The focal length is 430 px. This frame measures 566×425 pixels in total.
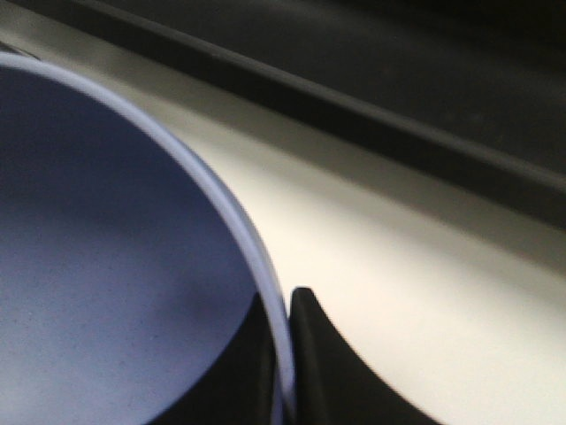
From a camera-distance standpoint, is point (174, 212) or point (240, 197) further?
point (240, 197)

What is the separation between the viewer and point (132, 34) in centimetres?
32.9

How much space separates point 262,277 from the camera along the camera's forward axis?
4.16 inches

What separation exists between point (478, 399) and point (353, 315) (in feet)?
0.364

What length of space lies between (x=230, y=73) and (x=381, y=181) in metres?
0.143

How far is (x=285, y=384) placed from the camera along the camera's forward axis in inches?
3.45

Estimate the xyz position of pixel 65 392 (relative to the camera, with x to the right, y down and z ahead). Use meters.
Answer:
(-0.076, 0.065, 0.150)

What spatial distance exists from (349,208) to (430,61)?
0.125 metres

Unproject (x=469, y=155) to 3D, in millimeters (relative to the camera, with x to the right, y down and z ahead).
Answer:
(116, -30, 277)

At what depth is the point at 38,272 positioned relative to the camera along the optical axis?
151 mm

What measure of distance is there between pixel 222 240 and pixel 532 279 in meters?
0.276

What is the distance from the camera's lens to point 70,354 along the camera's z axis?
15.3cm

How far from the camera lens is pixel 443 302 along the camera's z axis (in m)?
0.338

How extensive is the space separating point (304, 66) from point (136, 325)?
22.6cm

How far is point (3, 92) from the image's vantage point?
0.401ft

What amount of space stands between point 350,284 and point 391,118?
0.141 meters

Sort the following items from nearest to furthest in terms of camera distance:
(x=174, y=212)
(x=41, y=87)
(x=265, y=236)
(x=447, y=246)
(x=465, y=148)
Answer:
(x=41, y=87) → (x=174, y=212) → (x=465, y=148) → (x=447, y=246) → (x=265, y=236)

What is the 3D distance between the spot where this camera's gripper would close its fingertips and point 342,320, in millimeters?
254

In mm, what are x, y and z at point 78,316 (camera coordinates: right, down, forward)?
(-73, 40, 153)

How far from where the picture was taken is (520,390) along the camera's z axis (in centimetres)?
32.6

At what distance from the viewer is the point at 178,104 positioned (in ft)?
1.272

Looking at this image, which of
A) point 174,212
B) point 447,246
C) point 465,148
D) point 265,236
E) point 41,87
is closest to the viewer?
point 41,87

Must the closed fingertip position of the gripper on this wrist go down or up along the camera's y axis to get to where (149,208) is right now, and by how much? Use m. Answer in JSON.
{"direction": "up", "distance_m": 0.030}

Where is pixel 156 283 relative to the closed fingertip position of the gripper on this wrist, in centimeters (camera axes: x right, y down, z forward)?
(-4.6, -0.4, 3.3)

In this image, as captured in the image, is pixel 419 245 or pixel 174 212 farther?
pixel 419 245

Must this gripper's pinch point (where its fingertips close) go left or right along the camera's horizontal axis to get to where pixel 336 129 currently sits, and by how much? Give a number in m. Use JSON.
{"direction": "right", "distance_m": 0.034}
